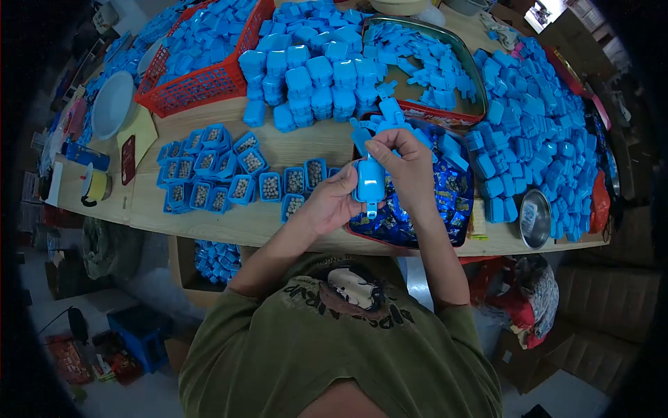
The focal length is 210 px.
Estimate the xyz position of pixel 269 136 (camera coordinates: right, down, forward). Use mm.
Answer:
(-169, -183, 455)

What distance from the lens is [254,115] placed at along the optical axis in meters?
0.41

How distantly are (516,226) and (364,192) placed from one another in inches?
18.41

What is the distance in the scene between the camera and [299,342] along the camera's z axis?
0.640 feet

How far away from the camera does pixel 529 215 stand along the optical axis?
437mm

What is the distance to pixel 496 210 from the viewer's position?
407mm

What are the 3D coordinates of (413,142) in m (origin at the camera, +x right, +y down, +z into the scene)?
(0.087, -0.089, 0.240)

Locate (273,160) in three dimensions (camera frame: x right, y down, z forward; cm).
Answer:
(-15.5, -12.2, 45.5)

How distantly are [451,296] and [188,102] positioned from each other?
30.43 inches

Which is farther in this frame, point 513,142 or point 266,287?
point 513,142

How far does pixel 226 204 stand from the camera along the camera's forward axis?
0.40 meters

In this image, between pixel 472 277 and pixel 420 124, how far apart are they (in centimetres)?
104.4

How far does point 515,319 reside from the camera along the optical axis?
608 millimetres

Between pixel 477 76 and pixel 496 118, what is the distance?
15.0 cm

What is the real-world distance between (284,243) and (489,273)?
117.4 cm

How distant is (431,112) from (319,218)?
13.92 inches

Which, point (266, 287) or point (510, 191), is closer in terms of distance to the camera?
point (266, 287)

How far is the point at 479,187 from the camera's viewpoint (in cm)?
43.8

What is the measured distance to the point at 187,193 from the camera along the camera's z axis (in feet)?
1.25

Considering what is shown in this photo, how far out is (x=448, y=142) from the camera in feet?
1.32
